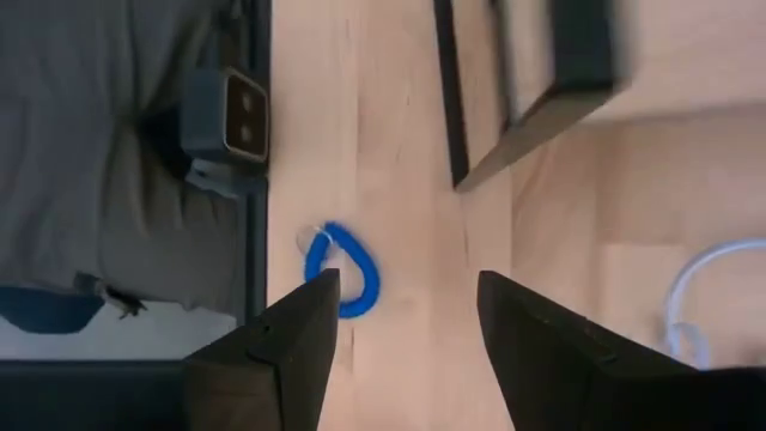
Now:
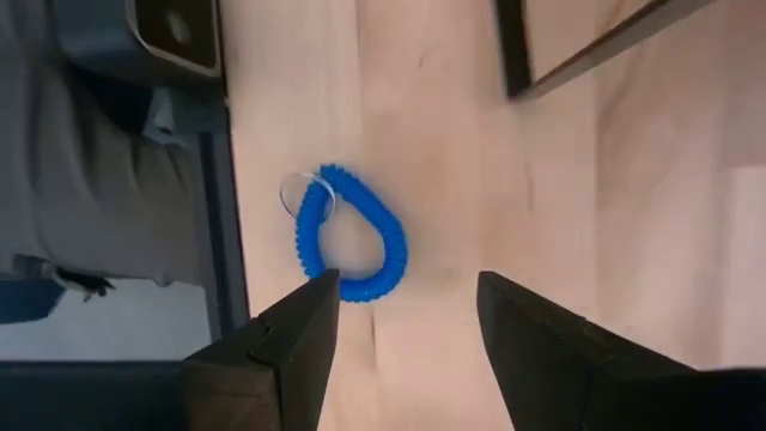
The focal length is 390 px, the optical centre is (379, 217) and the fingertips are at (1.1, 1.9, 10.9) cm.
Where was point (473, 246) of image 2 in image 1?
[425, 284]
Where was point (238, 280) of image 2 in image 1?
[261, 299]
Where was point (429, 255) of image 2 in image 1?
[394, 288]
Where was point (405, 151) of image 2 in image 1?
[382, 216]
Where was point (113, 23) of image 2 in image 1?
[213, 134]
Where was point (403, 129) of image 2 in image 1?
[383, 202]
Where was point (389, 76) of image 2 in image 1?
[376, 165]
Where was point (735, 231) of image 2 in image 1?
[608, 287]
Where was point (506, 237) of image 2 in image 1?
[449, 280]
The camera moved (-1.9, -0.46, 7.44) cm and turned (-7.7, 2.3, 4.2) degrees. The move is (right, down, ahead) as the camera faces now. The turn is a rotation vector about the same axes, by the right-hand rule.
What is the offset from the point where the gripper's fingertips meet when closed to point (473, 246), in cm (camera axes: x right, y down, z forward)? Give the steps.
In image 1: (425, 284)
Lens distortion: small
With the camera's turn undone = (425, 284) rotated by (7.7, -2.3, -4.2) degrees = (411, 228)
Shift in x = 411 − 473 = -62 px
Pixels from centre = 411 − 379 = 32 px
Depth = (focal length × move right − pixels from centre × move ahead) ÷ shift = (390 × (-1.9) − 32 × 7.44) ÷ (-62) = (-741 − 238.08) ÷ (-62) = -979.08 ÷ (-62) = 15.8 cm
Right of the camera = (x − centre x) × depth ÷ focal length = (473 − 379) × 15.8 ÷ 390 = 3.8 cm
Down from the camera = (y − centre y) × depth ÷ focal length = (246 − 217) × 15.8 ÷ 390 = 1.2 cm
Offset = (right, down, depth) − fingertips = (3.8, 1.2, 15.8) − (1.1, 1.9, 10.9) = (2.7, -0.7, 4.9) cm
Between the fingers? no
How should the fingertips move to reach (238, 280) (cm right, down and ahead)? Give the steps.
In image 1: (261, 299)
Lens distortion: small
With the camera's turn undone = (261, 299) rotated by (7.7, -2.3, -4.2) degrees = (251, 255)
Shift in y = 255 − 280 = -25 px
Pixels from centre = 255 − 217 = 38 px
Depth = (focal length × move down − pixels from centre × move ahead) ÷ shift = (390 × (-0.46) − 38 × 7.44) ÷ (-25) = (-179.4 − 282.72) ÷ (-25) = -462.12 ÷ (-25) = 18.5 cm
Right of the camera = (x − centre x) × depth ÷ focal length = (238 − 379) × 18.5 ÷ 390 = -6.7 cm
Down from the camera = (y − centre y) × depth ÷ focal length = (280 − 217) × 18.5 ÷ 390 = 3.0 cm
Offset = (right, down, depth) − fingertips = (-6.7, 3.0, 18.5) − (1.1, 1.9, 10.9) = (-7.8, 1.1, 7.6) cm
Between the fingers? no
